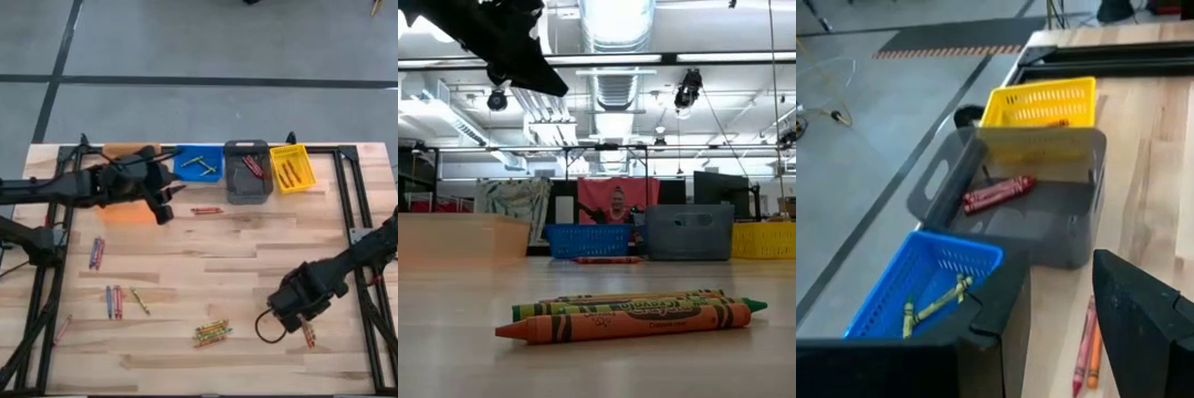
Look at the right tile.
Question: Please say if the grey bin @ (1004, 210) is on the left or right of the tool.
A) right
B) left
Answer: B)

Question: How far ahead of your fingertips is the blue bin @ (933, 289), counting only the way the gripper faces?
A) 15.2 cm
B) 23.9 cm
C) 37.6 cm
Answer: B)

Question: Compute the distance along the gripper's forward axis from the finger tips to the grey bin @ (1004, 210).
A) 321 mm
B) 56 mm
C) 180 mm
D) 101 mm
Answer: A)

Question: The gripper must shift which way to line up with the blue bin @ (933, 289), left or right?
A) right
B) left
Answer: B)

